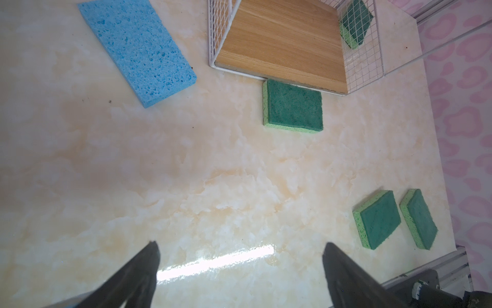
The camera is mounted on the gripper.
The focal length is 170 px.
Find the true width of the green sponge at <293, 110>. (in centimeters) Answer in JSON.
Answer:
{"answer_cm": 7}
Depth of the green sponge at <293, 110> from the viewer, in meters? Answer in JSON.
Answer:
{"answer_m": 0.29}
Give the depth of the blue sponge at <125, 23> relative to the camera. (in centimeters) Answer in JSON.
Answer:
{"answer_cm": 21}
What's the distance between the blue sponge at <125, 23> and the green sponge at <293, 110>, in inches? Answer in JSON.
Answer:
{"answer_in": 10}
